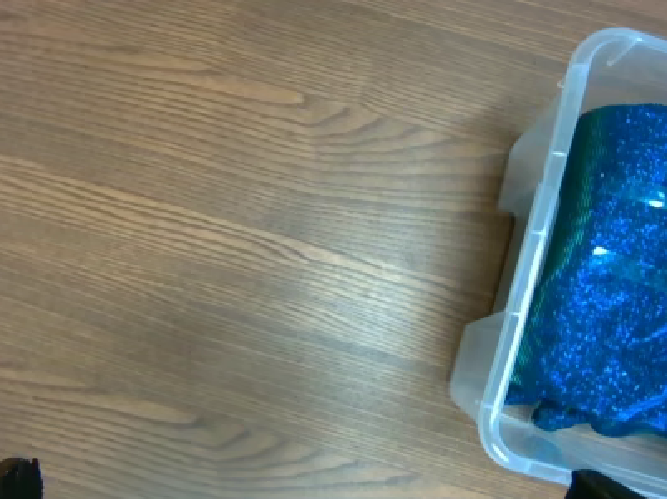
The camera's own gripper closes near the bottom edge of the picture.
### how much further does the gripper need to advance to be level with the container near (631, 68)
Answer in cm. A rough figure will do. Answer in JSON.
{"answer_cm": 30}

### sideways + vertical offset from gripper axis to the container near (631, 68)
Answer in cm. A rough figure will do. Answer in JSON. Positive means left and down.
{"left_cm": -21, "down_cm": -6}

